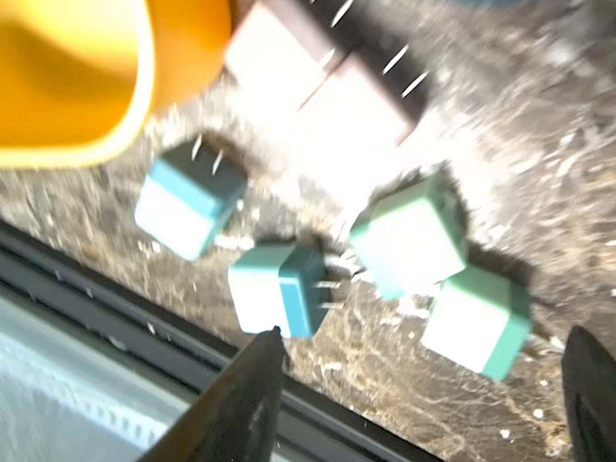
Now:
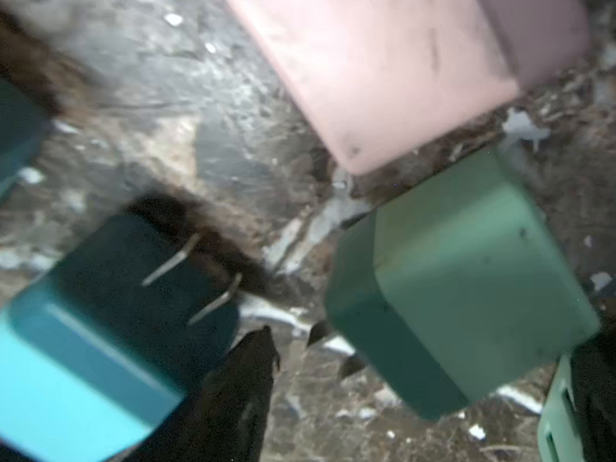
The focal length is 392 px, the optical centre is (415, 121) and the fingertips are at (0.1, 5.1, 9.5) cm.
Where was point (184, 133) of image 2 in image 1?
[293, 180]
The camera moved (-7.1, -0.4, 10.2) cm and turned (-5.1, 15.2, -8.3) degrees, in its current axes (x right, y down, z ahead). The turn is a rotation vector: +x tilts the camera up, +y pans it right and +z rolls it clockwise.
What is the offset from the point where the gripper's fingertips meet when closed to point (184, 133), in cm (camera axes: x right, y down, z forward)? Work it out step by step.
Same point in image 1: (293, 180)
Lens distortion: small, but non-square pixels can throw off triangulation
Depth by eye ≈ 8.9 cm
Right of the camera = (x - centre x) × depth / focal length = (184 - 415) × 8.9 / 392 = -5.2 cm
Down from the camera = (y - centre y) × depth / focal length = (133 - 121) × 8.9 / 392 = 0.3 cm
Offset = (right, down, depth) - fingertips = (-5.2, 0.3, 8.9) - (0.1, 5.1, 9.5) = (-5.3, -4.8, -0.6) cm
If I closed now, would that point be between the fingertips? no
